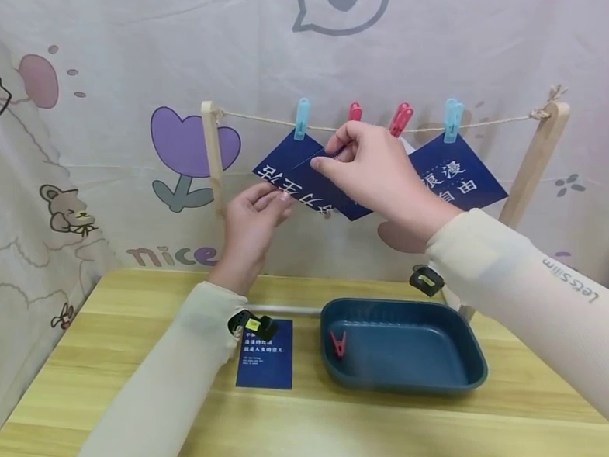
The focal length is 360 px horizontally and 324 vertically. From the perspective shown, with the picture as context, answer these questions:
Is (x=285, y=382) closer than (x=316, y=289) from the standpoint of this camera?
Yes

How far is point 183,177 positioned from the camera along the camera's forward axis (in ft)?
1.942

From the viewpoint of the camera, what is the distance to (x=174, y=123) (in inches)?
20.37

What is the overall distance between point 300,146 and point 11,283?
516 millimetres

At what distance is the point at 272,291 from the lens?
76.1 centimetres

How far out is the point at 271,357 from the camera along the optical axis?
0.645m

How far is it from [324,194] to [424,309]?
36.0 centimetres

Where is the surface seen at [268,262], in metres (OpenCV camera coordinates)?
(-0.079, 0.082, 0.778)

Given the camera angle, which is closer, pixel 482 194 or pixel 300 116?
pixel 300 116

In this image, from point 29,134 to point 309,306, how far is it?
1.943 ft

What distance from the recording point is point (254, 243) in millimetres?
435

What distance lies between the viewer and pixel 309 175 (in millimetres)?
510

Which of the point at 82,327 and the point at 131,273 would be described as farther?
the point at 131,273

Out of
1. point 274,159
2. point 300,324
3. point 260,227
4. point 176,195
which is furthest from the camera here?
point 300,324

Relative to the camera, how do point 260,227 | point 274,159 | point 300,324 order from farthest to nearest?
point 300,324 > point 274,159 > point 260,227

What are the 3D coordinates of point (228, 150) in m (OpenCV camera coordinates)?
(-0.120, -0.136, 0.552)

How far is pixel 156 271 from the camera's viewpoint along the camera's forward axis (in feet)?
2.554

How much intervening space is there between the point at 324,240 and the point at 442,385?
320 millimetres

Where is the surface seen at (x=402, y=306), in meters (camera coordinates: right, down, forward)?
(0.186, 0.166, 0.732)

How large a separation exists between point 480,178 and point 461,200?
0.138ft

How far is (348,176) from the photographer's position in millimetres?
382

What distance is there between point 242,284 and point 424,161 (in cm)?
29.2

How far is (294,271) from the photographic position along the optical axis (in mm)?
785
